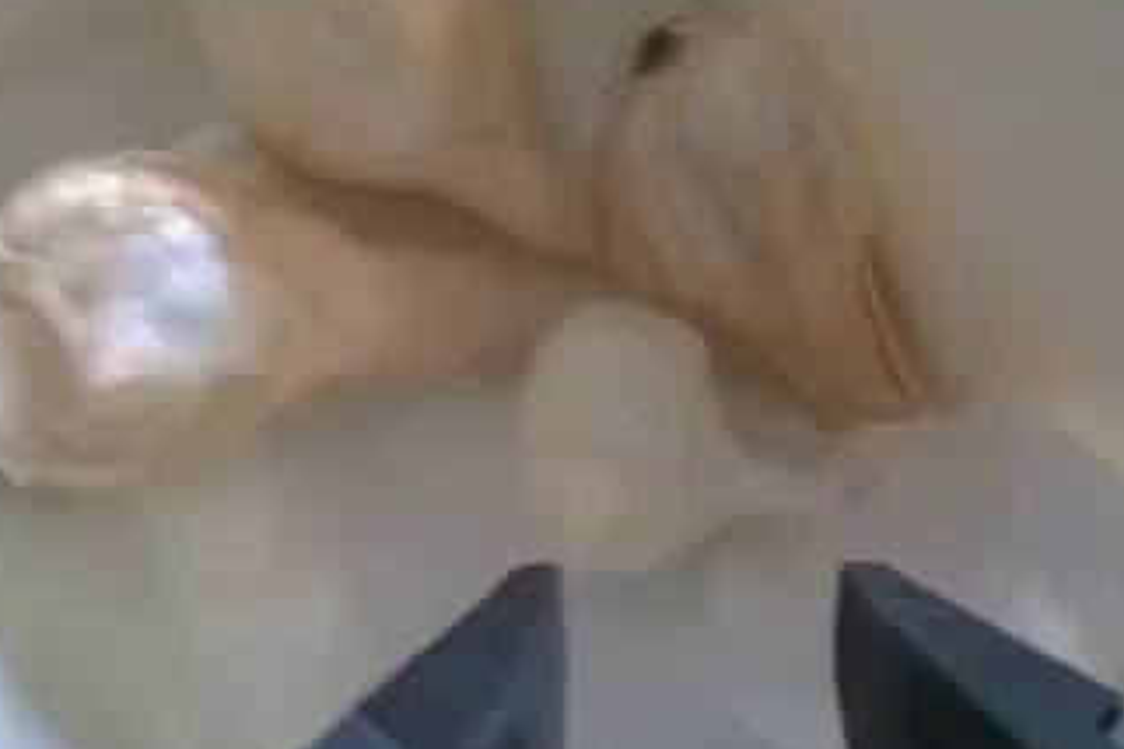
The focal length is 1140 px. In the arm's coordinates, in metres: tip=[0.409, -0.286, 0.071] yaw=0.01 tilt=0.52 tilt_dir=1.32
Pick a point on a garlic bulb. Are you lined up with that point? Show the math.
Garlic bulb: pixel (646, 435)
Going straight down, the gripper lands at: (632, 598)
Error right in the image ≈ -0.001 m
Error up in the image ≈ 0.021 m
Image right, in the arm's axes = (cos(yaw), sin(yaw)) = (cos(0.01), sin(0.01)) = (1.000, 0.010)
Image up, in the arm's axes = (-sin(yaw), cos(yaw)) = (-0.010, 1.000)
Move = error right × image right + error up × image up = -0.001 × (1.000, 0.010) + 0.021 × (-0.010, 1.000) = (-0.001, 0.021) m
Target = tip + move = (0.409, -0.286) + (-0.001, 0.021) = (0.408, -0.265) m
Distance to move = √((-0.001)² + 0.021²) = 0.021 m
Lined up (within 0.02 m)? 0.021 ≥ 0.02, so no
